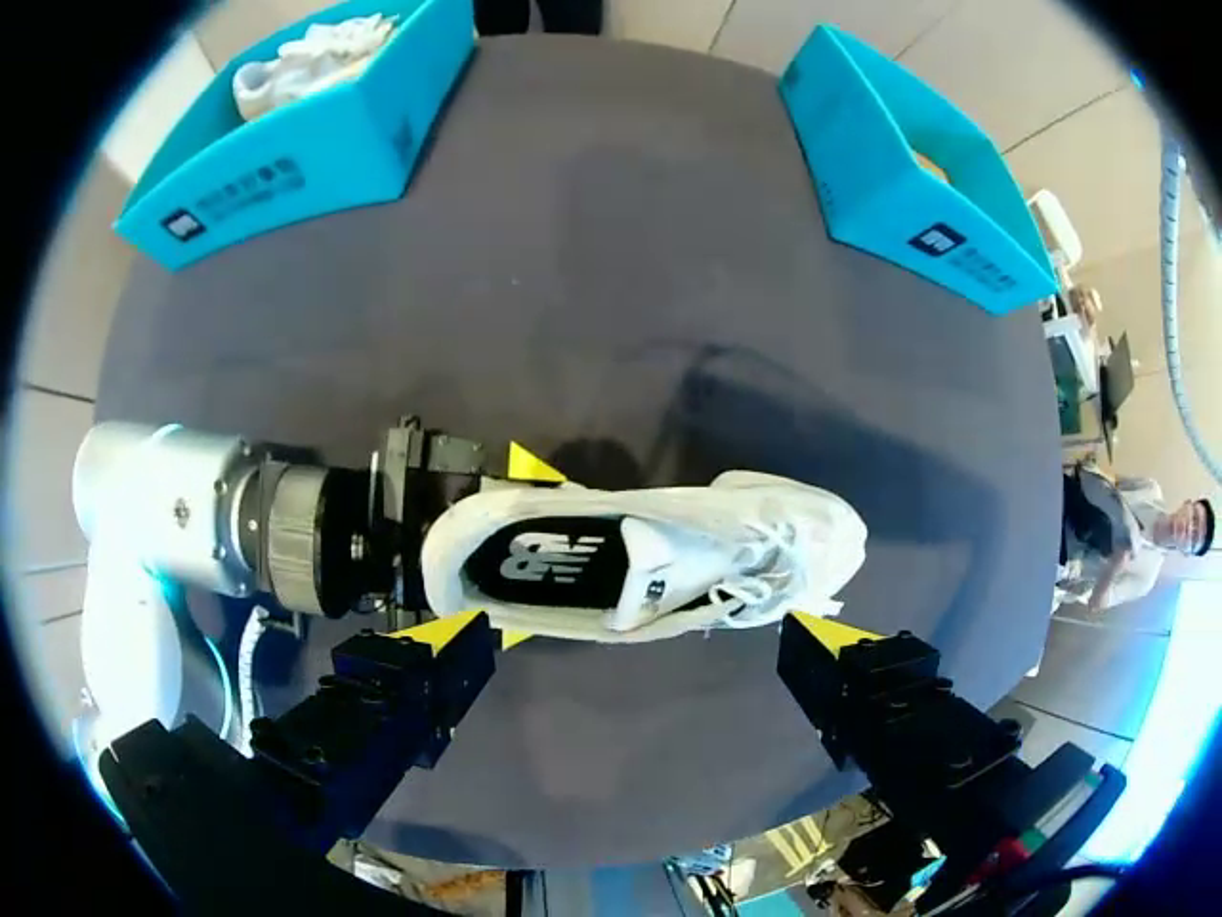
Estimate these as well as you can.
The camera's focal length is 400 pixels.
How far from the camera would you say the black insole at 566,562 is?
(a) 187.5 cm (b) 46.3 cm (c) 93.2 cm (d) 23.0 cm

d

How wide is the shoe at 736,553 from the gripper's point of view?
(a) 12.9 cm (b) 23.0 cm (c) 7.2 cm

c

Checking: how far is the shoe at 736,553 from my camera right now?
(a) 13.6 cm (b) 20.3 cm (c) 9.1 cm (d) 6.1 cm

b

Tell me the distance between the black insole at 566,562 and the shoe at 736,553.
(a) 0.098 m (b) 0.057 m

a

